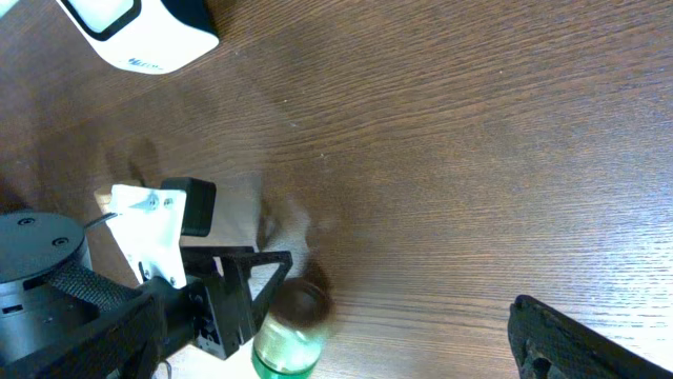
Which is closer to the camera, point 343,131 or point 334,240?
point 343,131

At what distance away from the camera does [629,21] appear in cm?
18.3

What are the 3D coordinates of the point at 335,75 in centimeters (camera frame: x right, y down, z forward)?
(0.2, -8.7, 26.2)

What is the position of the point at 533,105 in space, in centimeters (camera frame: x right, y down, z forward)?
(12.6, -5.2, 21.4)

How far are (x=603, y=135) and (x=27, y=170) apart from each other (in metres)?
0.704

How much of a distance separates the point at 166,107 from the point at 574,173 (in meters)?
0.360

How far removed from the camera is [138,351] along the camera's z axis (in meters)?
0.083

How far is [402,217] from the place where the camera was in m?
0.276

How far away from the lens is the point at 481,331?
27.9cm

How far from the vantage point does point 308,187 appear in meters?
0.307

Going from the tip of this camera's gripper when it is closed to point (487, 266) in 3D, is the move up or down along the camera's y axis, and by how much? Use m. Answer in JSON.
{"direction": "down", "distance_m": 0.025}

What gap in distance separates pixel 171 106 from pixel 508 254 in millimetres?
335

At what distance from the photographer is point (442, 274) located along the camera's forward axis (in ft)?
0.911

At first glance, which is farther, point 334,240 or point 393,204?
point 334,240

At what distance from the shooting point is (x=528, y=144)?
0.222 metres

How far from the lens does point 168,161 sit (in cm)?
37.5

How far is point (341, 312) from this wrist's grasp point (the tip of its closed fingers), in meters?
0.258

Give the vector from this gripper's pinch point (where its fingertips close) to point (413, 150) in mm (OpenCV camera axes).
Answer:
(60, -64, 160)

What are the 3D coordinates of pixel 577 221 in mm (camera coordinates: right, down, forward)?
(161, 22, 223)

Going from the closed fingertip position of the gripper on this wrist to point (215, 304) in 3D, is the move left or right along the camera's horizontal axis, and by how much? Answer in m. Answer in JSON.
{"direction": "left", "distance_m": 0.081}

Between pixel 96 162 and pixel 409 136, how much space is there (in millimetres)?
405

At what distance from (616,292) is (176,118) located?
1.308 ft

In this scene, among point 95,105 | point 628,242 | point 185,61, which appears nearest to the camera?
point 628,242

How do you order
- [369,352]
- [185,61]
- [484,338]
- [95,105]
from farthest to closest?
[95,105] → [369,352] → [185,61] → [484,338]

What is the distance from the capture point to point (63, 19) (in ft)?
1.233

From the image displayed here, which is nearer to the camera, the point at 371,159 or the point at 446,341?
the point at 371,159

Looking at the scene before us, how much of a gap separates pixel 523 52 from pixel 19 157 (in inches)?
26.48
